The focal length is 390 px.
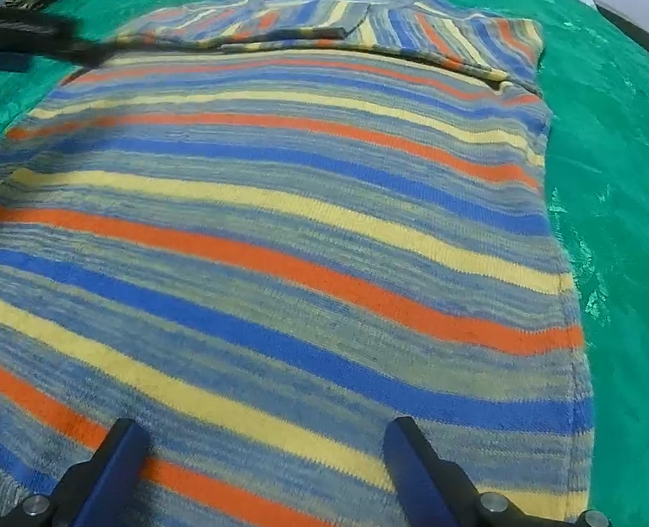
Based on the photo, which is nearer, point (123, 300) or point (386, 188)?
point (123, 300)

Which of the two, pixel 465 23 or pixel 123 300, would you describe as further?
pixel 465 23

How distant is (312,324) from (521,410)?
6.9 cm

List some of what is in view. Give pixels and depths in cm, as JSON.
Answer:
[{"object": "striped sweater", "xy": [256, 241], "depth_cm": 13.3}]

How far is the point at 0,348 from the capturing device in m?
0.105

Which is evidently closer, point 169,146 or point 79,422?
point 79,422

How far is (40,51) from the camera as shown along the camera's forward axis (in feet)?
0.417

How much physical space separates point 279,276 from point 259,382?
0.036 meters

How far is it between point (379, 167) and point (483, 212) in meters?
0.045

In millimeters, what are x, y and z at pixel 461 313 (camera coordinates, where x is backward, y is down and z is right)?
(-117, 14, 43)

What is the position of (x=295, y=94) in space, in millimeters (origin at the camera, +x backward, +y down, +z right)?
(-195, -91, -12)

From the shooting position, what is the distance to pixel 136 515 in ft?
0.259

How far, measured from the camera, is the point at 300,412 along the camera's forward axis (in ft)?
0.322

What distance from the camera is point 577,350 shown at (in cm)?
10.9

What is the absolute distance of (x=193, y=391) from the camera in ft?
0.330

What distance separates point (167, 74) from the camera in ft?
0.752

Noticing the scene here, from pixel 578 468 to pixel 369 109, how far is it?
17.3 cm

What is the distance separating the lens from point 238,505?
0.083 m
